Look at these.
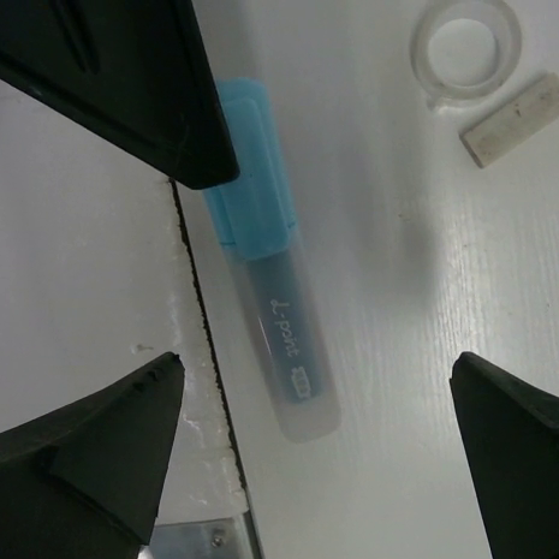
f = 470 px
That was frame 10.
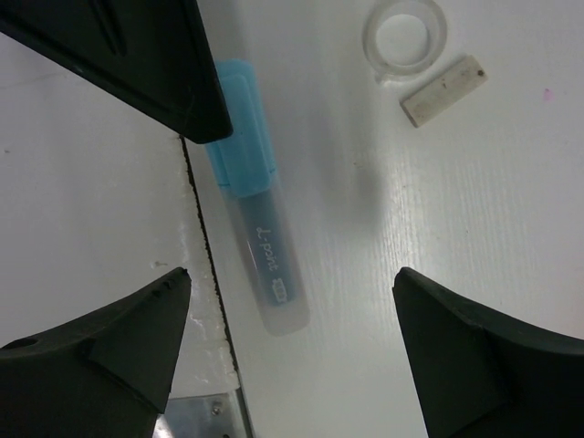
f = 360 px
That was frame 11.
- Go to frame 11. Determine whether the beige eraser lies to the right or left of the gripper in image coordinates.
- Right
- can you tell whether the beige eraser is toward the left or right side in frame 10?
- Right
